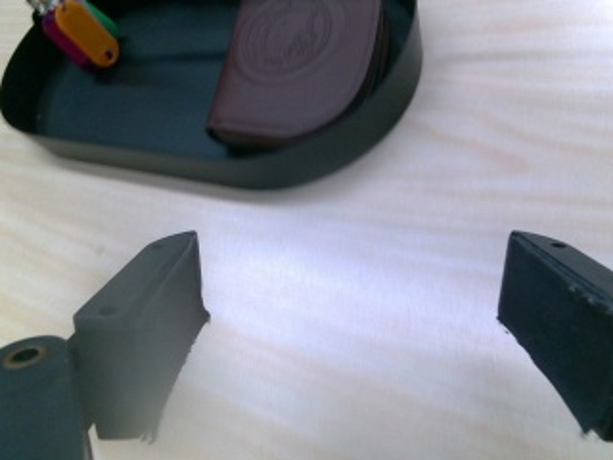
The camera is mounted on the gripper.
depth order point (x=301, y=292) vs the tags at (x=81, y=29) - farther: the tags at (x=81, y=29)
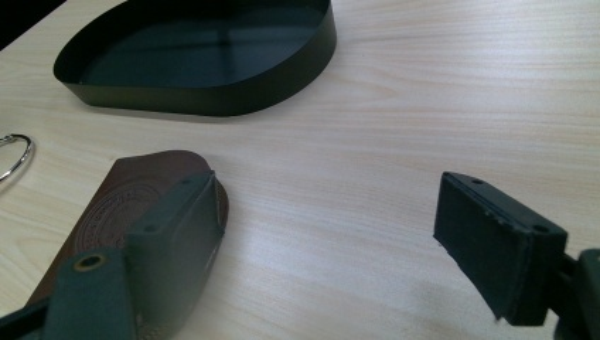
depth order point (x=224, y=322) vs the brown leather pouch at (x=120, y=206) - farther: the brown leather pouch at (x=120, y=206)
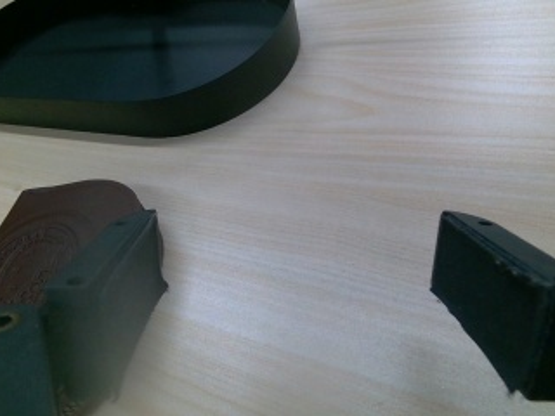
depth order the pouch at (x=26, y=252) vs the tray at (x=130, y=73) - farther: the tray
